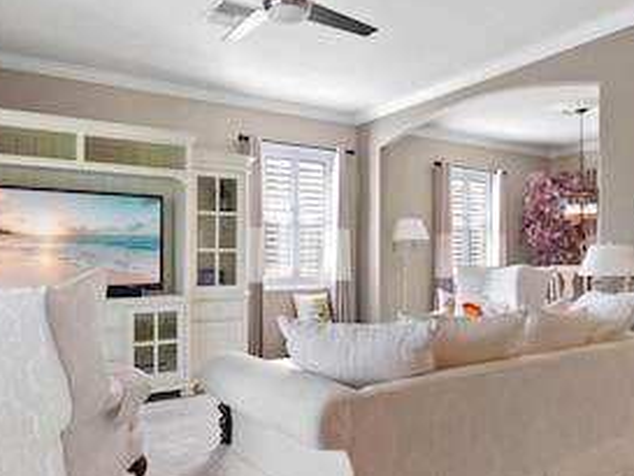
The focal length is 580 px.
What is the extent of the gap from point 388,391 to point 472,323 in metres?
0.51

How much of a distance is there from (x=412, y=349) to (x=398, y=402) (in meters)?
0.18

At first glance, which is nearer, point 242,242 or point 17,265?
point 17,265

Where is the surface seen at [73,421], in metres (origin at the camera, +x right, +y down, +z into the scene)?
(-0.77, 0.58, 1.86)

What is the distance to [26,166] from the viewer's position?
14.1ft

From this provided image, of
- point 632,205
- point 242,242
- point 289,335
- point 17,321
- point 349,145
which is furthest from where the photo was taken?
point 349,145

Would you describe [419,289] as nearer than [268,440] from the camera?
No

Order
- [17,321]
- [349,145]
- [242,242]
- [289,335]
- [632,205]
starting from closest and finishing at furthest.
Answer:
[17,321] < [289,335] < [632,205] < [242,242] < [349,145]

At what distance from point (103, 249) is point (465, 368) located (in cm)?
331

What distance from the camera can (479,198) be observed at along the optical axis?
7.54 m

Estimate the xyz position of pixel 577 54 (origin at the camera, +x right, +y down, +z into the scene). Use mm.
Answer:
(1810, -1268, 3951)

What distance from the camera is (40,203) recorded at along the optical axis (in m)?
4.33

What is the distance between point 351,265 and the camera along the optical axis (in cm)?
621

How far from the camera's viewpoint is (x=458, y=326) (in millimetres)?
2083

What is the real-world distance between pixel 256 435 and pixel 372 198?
4149 mm

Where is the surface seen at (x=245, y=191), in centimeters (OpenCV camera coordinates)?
(-63, -41, 519)

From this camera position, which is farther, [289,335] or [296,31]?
[296,31]

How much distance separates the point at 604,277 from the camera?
3.70 metres

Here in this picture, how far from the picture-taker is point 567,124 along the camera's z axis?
663 centimetres

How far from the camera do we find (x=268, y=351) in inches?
225

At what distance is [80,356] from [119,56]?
3303mm

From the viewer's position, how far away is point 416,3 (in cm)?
354

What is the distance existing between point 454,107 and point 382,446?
3.98 m
